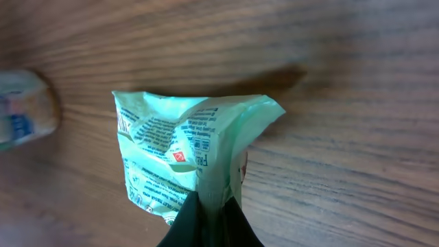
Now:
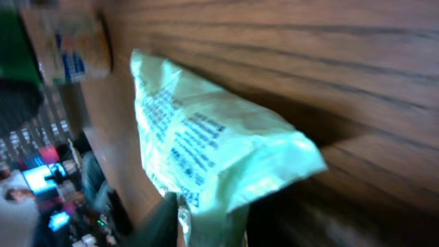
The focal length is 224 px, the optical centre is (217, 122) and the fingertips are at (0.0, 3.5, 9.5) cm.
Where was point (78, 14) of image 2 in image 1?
[16, 74]
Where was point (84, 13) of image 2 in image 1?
[21, 73]
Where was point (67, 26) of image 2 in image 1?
[9, 87]
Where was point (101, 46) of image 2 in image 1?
[50, 102]
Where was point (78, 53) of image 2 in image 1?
[27, 112]
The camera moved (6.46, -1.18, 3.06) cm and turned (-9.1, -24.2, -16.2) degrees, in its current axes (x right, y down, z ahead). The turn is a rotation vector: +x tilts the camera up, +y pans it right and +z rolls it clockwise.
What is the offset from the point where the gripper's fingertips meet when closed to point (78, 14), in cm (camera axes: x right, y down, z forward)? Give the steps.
In image 1: (16, 74)
Lens distortion: small
With the camera's turn undone = (16, 74) rotated by (9.1, 24.2, 16.2) degrees = (159, 16)
Parallax in x = 159 − 78 = 81 px
Pixels from centre = 159 − 217 = -58 px
Depth = (focal length × move right − pixels from centre × move ahead) / parallax = (224 × 6.46 − (-58) × 3.06) / 81 = (1447.04 − (-177.48)) / 81 = 1624.52 / 81 = 20.1 cm
Right of the camera ≈ -12.7 cm
Down from the camera ≈ -9.8 cm
From the fingertips = (right, down, depth) − fingertips = (-12.7, -9.8, 20.1) − (0.0, 3.5, 9.5) = (-12.7, -13.3, 10.6) cm
Is that point where the fingertips would close? no
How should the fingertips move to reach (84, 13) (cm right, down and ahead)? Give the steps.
In image 1: (21, 73)
Lens distortion: small
With the camera's turn undone = (21, 73) rotated by (9.1, 24.2, 16.2) degrees = (163, 15)
Parallax in x = 163 − 84 = 79 px
Pixels from centre = 163 − 217 = -54 px
Depth = (focal length × move right − pixels from centre × move ahead) / parallax = (224 × 6.46 − (-54) × 3.06) / 79 = (1447.04 − (-165.24)) / 79 = 1612.28 / 79 = 20.4 cm
Right of the camera ≈ -12.3 cm
Down from the camera ≈ -10.2 cm
From the fingertips = (right, down, depth) − fingertips = (-12.3, -10.2, 20.4) − (0.0, 3.5, 9.5) = (-12.3, -13.7, 10.9) cm
Is that point where the fingertips would close? no
